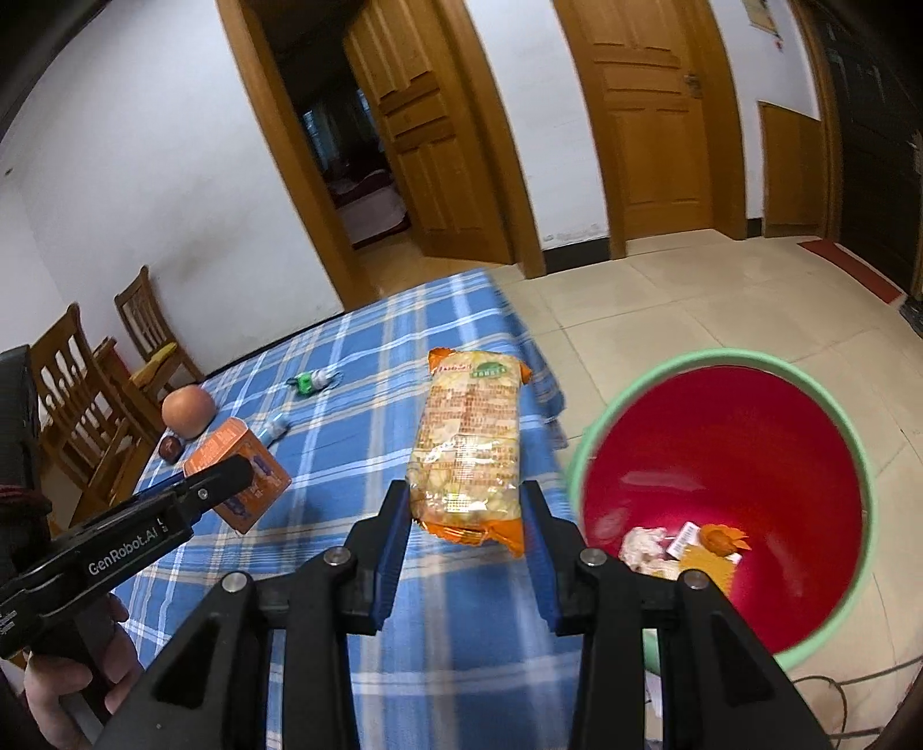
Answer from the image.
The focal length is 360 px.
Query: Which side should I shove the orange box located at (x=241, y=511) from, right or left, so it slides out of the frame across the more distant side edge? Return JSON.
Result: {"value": "left"}
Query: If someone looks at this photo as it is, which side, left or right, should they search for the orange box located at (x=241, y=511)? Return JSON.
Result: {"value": "left"}
